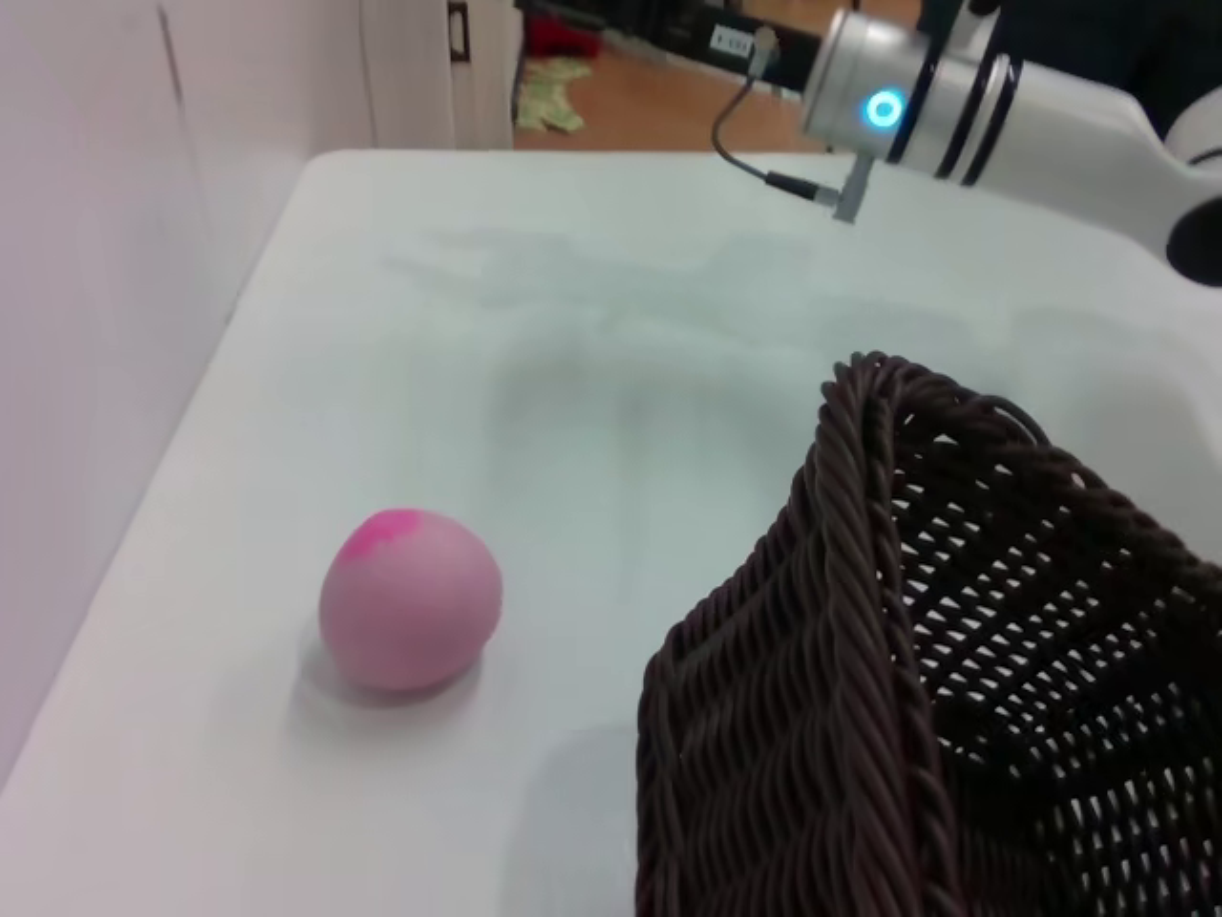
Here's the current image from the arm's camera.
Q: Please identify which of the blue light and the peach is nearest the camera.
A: peach
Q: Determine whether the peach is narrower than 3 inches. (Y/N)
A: Y
